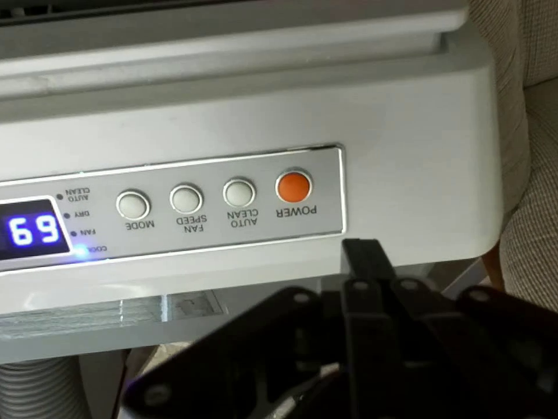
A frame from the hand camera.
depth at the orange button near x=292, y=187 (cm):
20.4
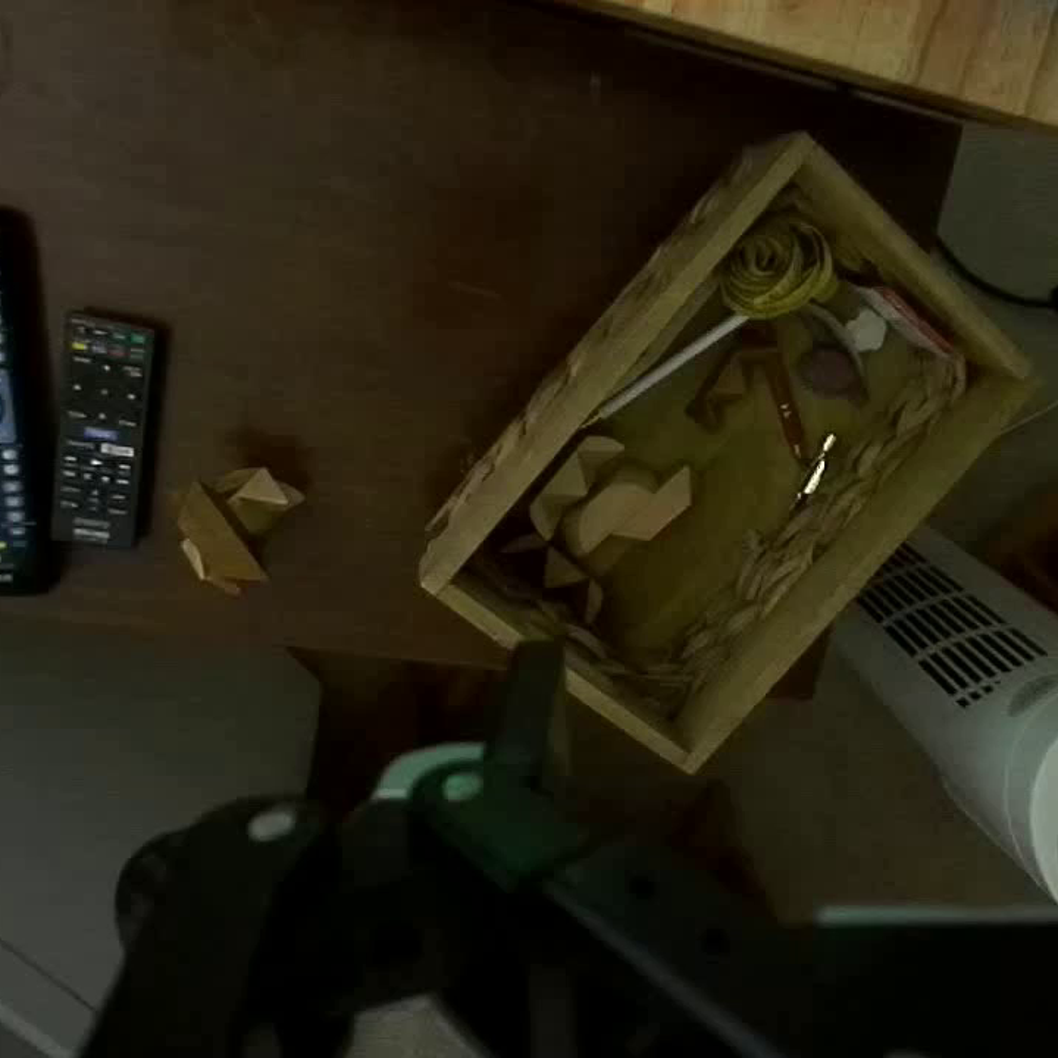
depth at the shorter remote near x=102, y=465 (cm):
60.2
